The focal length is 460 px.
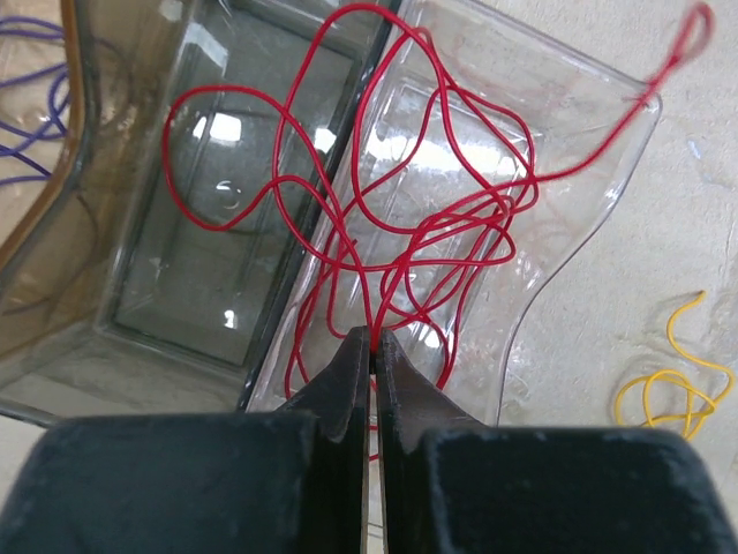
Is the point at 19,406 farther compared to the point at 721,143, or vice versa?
the point at 721,143

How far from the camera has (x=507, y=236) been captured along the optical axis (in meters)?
0.198

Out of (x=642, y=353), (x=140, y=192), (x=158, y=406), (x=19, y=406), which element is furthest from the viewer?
(x=642, y=353)

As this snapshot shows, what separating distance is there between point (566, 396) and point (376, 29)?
0.599 ft

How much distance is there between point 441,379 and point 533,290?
58mm

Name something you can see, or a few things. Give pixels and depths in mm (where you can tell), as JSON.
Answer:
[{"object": "dark tray", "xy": [196, 277], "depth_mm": 194}, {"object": "clear tray", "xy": [580, 125]}]

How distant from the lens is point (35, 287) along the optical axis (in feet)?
0.479

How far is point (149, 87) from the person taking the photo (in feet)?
0.576

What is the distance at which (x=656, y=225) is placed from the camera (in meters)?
0.202

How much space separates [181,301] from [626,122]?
20.7 cm

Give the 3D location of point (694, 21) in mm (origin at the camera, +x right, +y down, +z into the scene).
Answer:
(132, -110, 187)

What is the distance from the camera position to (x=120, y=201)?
0.602ft

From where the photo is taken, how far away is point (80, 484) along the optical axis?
0.100 feet

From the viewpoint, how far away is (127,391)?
0.163m

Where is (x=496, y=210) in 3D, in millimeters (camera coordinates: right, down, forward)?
(51, -32, 196)

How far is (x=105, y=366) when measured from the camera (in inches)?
6.80

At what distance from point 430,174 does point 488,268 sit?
48 mm

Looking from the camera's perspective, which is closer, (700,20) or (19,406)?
(19,406)
